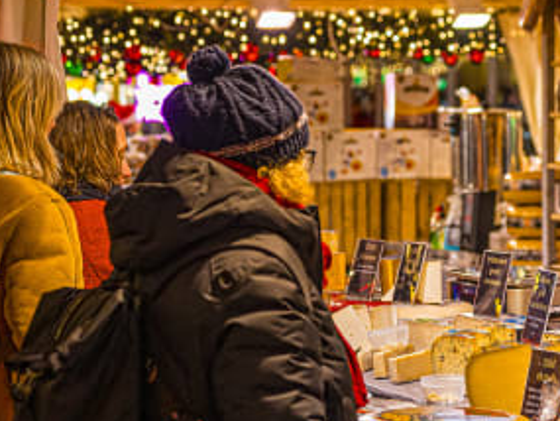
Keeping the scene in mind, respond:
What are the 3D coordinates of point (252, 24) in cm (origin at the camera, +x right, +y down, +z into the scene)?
(-33, -224, 1522)

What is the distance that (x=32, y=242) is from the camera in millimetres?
2674

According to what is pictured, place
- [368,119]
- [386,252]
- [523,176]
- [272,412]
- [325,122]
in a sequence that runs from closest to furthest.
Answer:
[272,412]
[386,252]
[523,176]
[325,122]
[368,119]

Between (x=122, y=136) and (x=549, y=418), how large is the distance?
2627 millimetres

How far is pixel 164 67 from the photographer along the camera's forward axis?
18034mm

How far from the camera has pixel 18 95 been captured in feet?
9.15

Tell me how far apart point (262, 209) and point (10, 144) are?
95 centimetres

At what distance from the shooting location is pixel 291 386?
1926 millimetres

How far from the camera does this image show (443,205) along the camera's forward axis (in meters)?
11.8

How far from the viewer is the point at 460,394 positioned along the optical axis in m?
3.20

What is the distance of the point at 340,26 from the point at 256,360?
13.2 meters

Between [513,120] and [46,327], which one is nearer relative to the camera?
[46,327]

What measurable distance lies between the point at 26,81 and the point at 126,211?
84 cm

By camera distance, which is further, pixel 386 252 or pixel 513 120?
pixel 513 120

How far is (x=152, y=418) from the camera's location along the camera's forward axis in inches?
80.5

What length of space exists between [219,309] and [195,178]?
0.23 m

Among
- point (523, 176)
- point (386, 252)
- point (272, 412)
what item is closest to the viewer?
point (272, 412)

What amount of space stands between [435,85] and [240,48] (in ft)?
14.3

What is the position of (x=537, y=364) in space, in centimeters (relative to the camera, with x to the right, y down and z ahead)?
(56, 33, 272)

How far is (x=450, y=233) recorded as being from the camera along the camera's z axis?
34.7 feet

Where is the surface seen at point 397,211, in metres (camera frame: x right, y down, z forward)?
(1.07, 0.01, 11.48)

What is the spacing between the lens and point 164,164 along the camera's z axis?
2.11 meters

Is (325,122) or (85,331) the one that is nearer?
(85,331)
